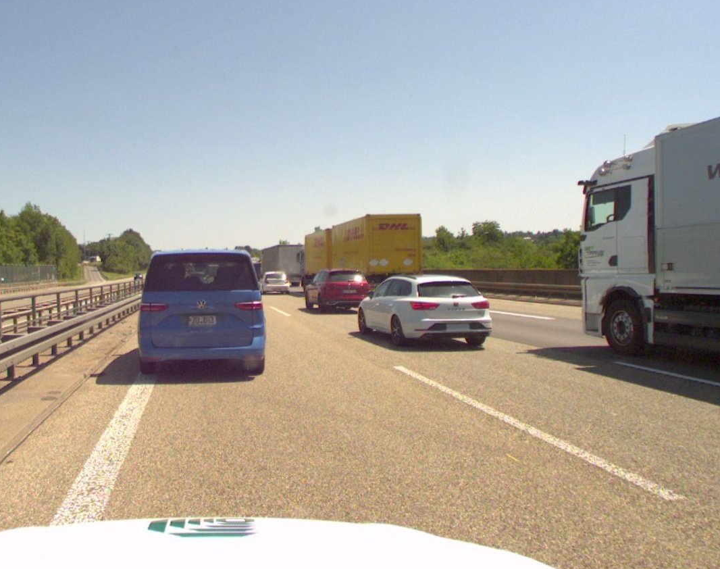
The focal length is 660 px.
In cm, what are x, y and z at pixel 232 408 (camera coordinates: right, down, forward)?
(-148, 138, 725)

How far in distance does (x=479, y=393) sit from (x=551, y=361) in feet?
11.2

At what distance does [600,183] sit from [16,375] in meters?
10.9

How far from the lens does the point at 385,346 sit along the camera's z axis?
13632mm

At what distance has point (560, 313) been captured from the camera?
2375cm

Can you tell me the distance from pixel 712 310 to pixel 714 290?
18.8 inches

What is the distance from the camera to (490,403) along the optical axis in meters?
8.06

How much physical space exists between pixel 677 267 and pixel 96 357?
9.32 meters

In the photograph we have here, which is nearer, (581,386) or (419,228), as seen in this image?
(581,386)

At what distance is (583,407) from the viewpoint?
7962 millimetres

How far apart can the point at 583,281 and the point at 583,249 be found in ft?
2.02

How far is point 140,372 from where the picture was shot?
31.3 ft

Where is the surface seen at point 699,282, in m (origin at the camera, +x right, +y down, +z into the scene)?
(4.72, -0.04, 11.24)

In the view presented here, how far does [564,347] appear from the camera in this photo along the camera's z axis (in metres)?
13.9

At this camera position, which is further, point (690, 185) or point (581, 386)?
point (690, 185)

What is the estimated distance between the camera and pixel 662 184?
38.6ft

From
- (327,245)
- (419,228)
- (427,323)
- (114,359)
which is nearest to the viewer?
(114,359)

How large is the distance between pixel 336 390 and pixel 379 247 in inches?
889

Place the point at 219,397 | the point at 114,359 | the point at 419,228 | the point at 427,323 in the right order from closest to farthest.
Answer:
the point at 219,397 < the point at 114,359 < the point at 427,323 < the point at 419,228

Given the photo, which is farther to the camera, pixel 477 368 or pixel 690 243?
pixel 690 243

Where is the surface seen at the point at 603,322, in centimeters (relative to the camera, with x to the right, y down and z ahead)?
(420, 68, 1362)

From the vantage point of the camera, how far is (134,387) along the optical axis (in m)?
8.25

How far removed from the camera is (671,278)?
38.7ft
